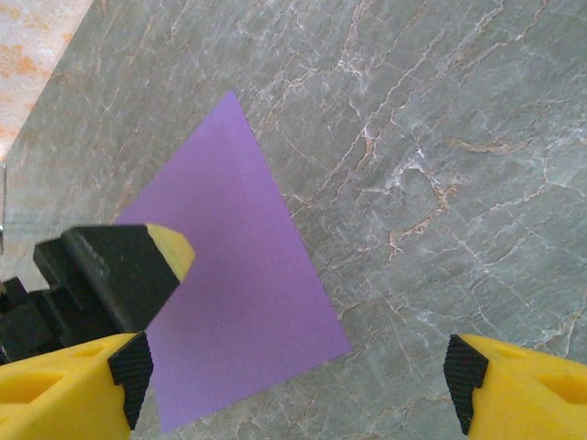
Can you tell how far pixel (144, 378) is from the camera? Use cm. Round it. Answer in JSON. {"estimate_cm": 9}
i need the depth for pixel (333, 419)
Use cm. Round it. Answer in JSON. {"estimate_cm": 19}
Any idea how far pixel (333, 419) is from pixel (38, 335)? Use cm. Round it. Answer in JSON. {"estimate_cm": 15}
